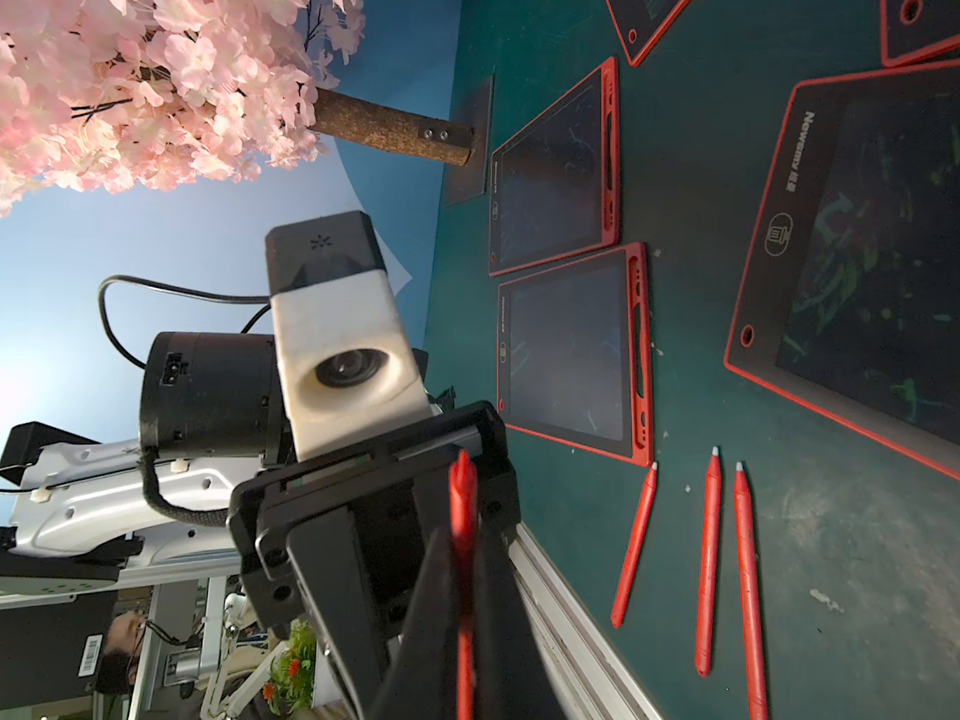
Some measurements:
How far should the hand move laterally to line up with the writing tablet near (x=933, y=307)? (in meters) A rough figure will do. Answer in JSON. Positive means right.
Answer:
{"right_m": 0.19}
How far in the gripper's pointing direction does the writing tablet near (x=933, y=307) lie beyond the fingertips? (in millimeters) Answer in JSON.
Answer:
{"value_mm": 102}
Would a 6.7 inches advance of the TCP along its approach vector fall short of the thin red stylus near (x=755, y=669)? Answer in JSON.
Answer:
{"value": false}
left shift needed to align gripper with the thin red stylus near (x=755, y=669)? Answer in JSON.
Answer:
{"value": false}
